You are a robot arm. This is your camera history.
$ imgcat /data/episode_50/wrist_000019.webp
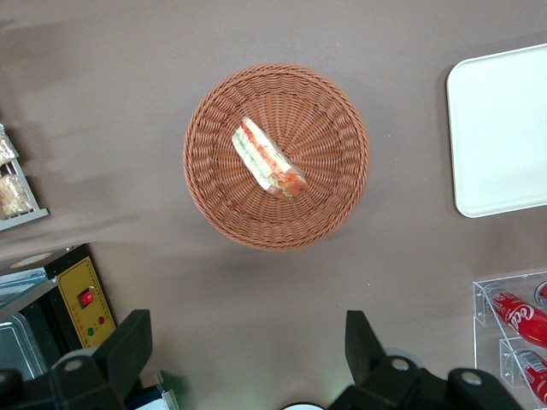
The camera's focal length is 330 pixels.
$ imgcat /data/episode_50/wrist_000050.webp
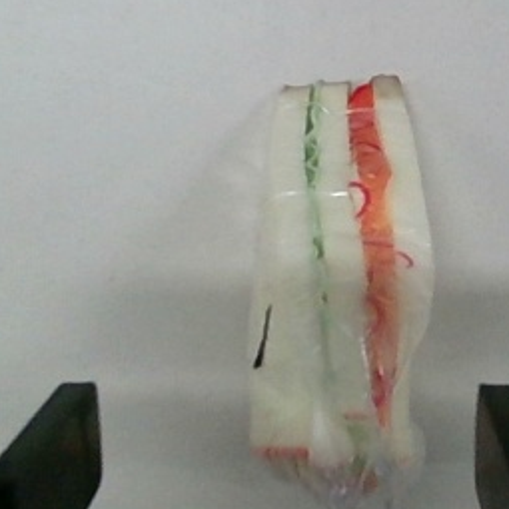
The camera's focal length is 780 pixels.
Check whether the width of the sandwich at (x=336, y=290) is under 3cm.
No.
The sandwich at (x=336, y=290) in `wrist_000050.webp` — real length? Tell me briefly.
Roughly 13.5cm.
